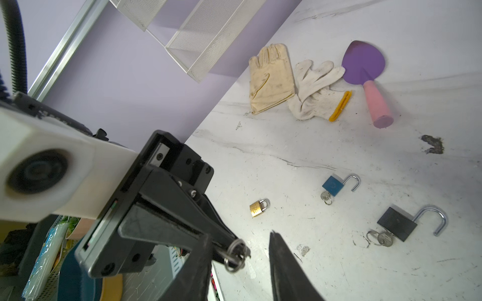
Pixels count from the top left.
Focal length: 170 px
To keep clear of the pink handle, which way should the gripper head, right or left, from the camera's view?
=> Left.
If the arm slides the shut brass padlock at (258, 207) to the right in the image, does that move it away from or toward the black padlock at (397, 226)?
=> Toward.
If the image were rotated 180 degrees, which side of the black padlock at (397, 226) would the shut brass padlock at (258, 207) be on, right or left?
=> Right.
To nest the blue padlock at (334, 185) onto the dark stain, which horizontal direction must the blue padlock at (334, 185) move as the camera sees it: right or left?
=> Right.
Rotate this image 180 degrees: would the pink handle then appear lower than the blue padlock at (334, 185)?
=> Yes.
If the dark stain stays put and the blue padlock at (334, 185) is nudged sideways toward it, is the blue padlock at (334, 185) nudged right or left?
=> Right.
